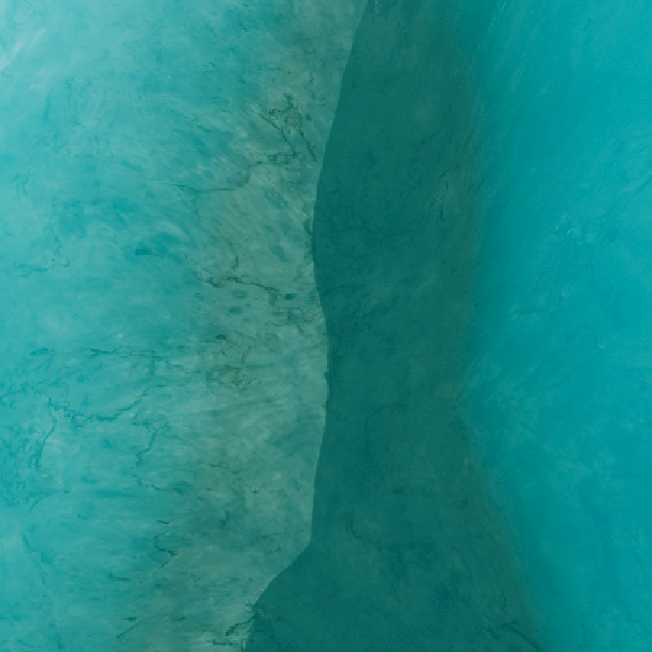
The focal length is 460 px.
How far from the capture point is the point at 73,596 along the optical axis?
7072 millimetres

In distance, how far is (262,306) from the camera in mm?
9971

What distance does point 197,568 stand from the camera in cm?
824

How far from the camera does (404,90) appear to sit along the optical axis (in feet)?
33.3

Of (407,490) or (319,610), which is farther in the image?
(319,610)

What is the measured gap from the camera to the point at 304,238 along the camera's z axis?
11.1 m

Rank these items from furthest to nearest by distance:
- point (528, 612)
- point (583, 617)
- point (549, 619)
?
point (528, 612), point (549, 619), point (583, 617)

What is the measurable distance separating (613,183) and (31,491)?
865 centimetres

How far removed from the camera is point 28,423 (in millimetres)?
7448

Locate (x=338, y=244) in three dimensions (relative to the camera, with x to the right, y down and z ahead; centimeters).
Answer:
(28, -193, 1116)

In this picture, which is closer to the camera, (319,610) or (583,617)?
(583,617)

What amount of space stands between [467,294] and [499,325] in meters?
1.57

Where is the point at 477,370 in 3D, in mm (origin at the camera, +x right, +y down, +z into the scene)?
(2029, 607, 6260)

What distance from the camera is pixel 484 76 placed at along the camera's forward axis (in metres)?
7.71

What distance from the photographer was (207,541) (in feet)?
27.3

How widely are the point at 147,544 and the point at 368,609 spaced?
4670mm

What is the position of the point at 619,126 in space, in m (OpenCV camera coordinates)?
(2.68, -1.81, 4.40)

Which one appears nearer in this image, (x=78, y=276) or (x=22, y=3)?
(x=78, y=276)

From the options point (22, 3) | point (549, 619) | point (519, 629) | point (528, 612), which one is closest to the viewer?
point (549, 619)

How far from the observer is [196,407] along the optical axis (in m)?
8.34

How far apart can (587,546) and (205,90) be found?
407 inches

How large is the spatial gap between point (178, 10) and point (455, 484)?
421 inches

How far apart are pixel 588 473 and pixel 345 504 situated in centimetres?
539
